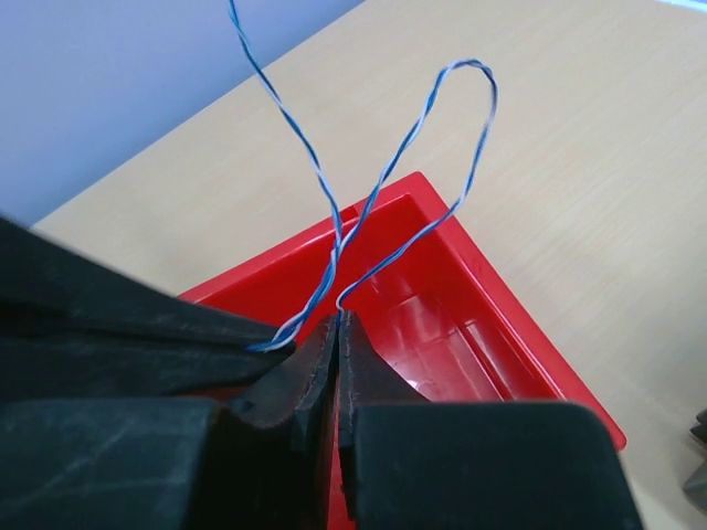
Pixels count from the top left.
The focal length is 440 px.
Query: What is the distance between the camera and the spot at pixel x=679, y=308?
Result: It's 7.8 in away.
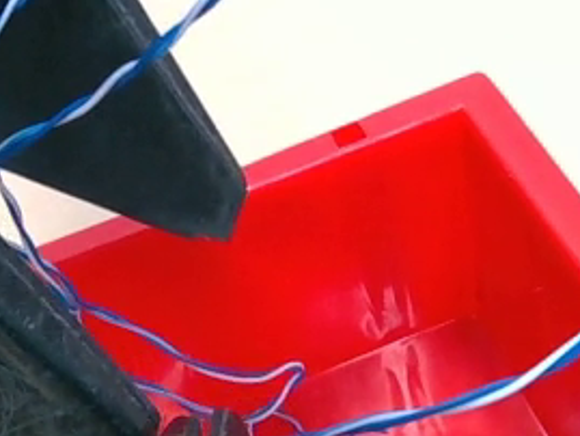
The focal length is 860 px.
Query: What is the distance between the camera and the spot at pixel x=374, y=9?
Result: It's 14.4 in away.
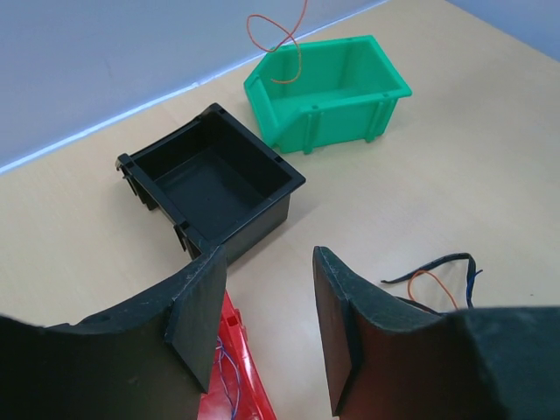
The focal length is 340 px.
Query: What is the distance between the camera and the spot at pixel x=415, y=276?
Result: It's 14.3 in away.
